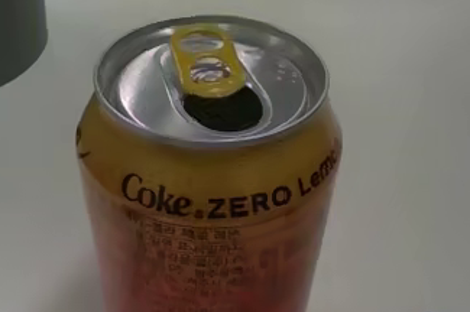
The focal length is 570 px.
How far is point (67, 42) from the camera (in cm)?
39.4
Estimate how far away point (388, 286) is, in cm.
24.4
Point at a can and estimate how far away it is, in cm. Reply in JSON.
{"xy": [214, 226], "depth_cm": 12.6}
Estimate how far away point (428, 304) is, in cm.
23.8
